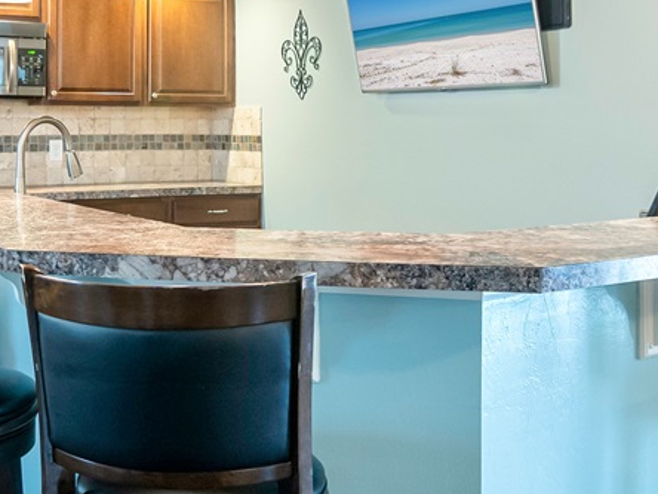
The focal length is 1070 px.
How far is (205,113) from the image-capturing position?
21.0 ft

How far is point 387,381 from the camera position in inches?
73.6

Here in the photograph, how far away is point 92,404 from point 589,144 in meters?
3.01

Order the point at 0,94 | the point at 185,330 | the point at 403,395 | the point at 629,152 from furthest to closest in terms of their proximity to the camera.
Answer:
1. the point at 0,94
2. the point at 629,152
3. the point at 403,395
4. the point at 185,330

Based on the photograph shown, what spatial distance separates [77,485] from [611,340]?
106 centimetres

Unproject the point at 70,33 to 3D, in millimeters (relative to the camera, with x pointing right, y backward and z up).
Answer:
(-1380, -5656, 1138)

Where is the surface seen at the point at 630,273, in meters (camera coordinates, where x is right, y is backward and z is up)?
(0.47, -1.66, -0.04)

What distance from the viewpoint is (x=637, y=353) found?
6.89 ft

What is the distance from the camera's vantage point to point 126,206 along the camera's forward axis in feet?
18.4

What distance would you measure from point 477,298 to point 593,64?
2.43m

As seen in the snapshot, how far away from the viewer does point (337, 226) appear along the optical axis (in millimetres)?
5462

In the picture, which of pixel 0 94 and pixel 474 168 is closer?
pixel 474 168

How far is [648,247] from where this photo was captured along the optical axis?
5.97 feet

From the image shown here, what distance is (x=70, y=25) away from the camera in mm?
5656

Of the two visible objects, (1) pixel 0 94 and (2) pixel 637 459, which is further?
(1) pixel 0 94

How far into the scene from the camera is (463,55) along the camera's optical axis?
449 centimetres

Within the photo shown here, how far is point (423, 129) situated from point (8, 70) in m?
2.22

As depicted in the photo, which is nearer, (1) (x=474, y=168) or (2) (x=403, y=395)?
(2) (x=403, y=395)

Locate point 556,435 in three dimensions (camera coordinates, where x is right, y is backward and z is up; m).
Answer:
(0.42, -1.96, -0.34)

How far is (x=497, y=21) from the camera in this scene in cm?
430

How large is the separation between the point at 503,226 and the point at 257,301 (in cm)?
320

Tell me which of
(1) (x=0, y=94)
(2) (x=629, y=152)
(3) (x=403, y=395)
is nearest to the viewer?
(3) (x=403, y=395)

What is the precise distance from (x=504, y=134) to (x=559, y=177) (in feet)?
1.13
